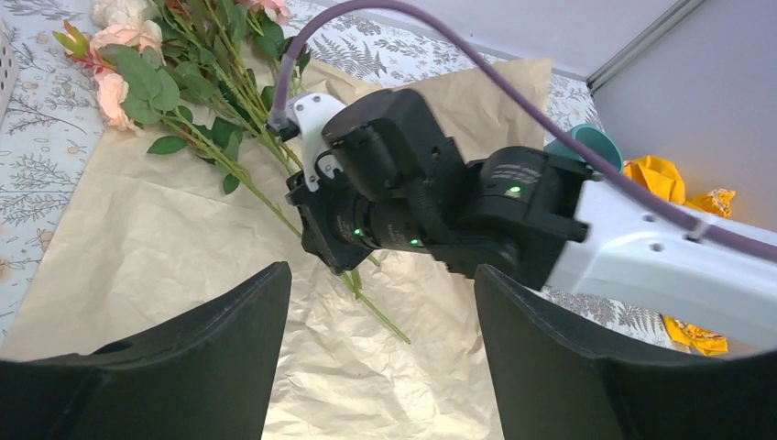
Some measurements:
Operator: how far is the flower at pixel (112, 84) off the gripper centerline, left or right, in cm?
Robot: left by 27.9
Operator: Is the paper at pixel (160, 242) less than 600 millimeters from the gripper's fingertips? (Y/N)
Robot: Y.
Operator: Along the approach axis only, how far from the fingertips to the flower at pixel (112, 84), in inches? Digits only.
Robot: 11.0
